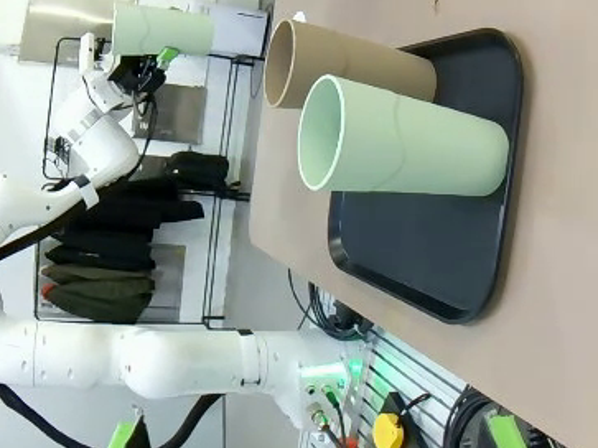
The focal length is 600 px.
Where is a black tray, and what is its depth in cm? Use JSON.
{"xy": [422, 247], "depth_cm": 59.4}
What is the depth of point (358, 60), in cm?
53.2
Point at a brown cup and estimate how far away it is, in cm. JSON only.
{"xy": [305, 50], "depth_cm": 50.7}
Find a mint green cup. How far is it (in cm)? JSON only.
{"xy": [368, 139], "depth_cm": 41.0}
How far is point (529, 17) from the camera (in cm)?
44.8
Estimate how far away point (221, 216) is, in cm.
432.5
